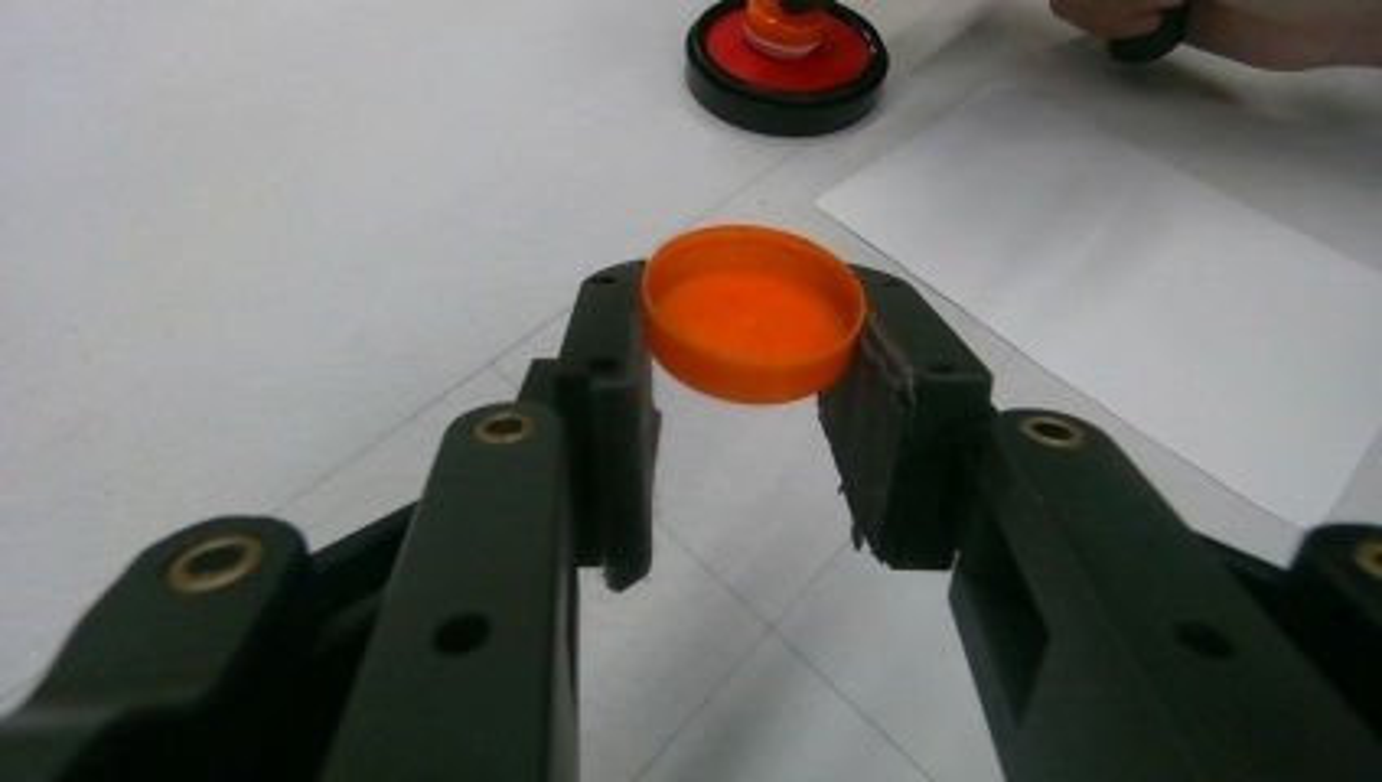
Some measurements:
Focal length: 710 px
The shallow round orange plastic cap located at [751, 294] measures 3.2 cm across.
Seen from the camera, of the paper located at [1188, 307] and the shallow round orange plastic cap located at [751, 294] the further one is the paper.
